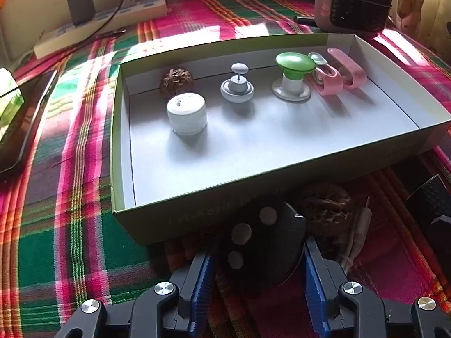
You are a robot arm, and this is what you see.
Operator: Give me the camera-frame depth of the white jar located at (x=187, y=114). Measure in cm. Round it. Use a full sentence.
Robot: The white jar located at (x=187, y=114) lies at roughly 16 cm from the camera.
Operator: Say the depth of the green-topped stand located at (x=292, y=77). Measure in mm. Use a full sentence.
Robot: The green-topped stand located at (x=292, y=77) lies at roughly 192 mm from the camera.
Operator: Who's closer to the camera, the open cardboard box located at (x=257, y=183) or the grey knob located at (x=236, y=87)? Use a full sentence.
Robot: Between the open cardboard box located at (x=257, y=183) and the grey knob located at (x=236, y=87), the one closer to the camera is the open cardboard box.
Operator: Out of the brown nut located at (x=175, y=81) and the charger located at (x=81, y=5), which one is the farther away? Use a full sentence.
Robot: Given the brown nut located at (x=175, y=81) and the charger located at (x=81, y=5), the farther one from the lens is the charger.
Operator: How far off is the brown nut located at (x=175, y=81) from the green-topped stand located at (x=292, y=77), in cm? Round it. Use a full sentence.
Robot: Between the green-topped stand located at (x=292, y=77) and the brown nut located at (x=175, y=81), the distance is 9 cm.
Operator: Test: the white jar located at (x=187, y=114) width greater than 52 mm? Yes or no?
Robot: No.
